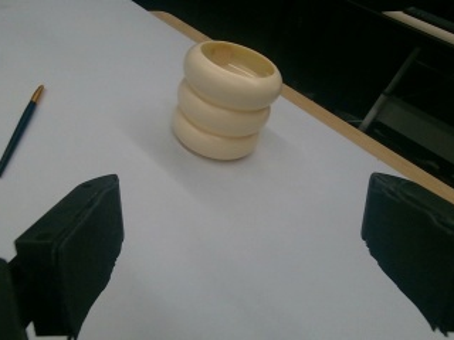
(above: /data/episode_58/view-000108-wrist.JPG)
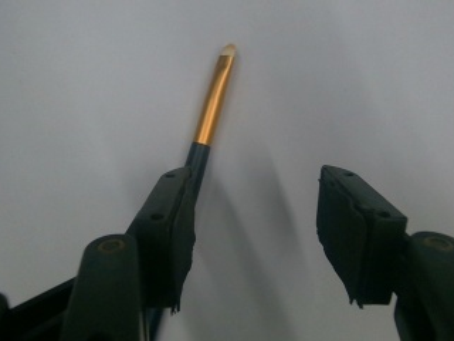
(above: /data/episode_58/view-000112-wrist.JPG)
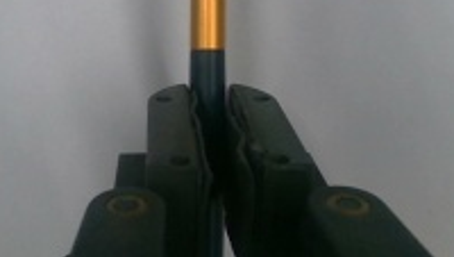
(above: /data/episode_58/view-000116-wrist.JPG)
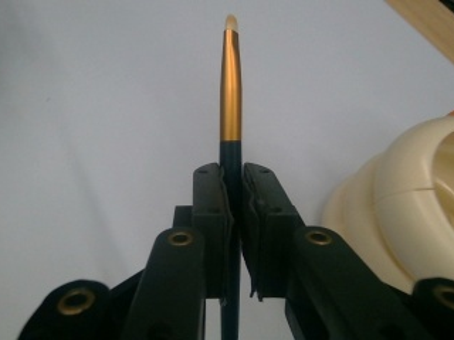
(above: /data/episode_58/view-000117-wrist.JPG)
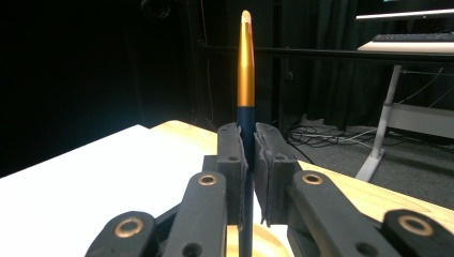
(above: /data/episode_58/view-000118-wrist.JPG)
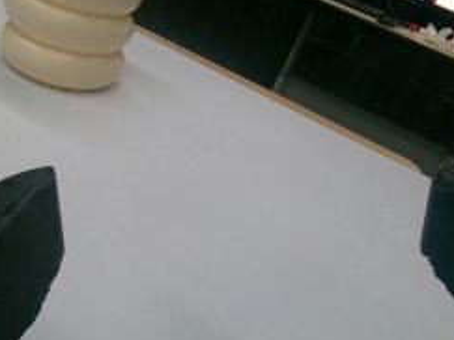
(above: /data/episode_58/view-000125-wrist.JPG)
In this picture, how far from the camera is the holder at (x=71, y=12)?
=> 28.9 cm.
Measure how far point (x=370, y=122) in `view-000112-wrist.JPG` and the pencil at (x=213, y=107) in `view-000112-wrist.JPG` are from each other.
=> 6.6 cm.
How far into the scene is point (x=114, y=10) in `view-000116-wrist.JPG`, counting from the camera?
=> 12.4 cm.
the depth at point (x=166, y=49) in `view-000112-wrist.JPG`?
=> 12.1 cm.
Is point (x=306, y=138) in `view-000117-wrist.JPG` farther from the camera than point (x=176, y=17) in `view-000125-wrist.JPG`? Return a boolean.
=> False
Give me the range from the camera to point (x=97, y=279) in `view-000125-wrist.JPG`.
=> 18.7 cm.
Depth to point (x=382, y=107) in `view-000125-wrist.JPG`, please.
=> 181.8 cm.
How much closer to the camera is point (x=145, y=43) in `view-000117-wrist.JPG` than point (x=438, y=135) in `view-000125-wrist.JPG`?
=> 148.4 cm.
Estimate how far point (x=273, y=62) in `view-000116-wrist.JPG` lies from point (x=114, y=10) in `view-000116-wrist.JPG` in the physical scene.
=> 4.4 cm.
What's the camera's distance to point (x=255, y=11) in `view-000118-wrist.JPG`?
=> 131.5 cm.
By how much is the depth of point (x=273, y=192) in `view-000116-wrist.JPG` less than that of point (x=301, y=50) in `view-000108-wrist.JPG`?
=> 184.4 cm.
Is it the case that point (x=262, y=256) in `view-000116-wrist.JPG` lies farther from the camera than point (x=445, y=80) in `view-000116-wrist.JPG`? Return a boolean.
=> False
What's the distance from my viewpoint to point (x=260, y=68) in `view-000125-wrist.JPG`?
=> 193.9 cm.
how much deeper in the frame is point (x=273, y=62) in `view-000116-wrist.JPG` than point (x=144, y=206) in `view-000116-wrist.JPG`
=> 6.2 cm.
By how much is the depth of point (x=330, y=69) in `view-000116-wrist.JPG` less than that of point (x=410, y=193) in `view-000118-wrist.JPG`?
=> 109.5 cm.
